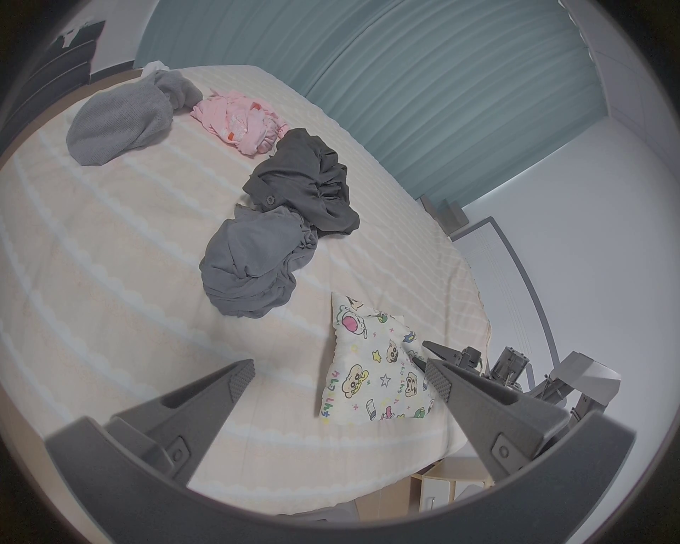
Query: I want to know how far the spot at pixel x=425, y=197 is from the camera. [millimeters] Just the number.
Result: 1608
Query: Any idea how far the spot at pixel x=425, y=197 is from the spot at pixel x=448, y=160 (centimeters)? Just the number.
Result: 41.5
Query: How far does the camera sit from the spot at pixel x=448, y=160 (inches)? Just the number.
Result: 49.6
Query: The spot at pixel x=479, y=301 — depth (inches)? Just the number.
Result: 35.2
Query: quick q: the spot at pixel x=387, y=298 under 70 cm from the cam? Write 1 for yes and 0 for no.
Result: 1
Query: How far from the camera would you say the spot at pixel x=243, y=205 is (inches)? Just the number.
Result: 10.8
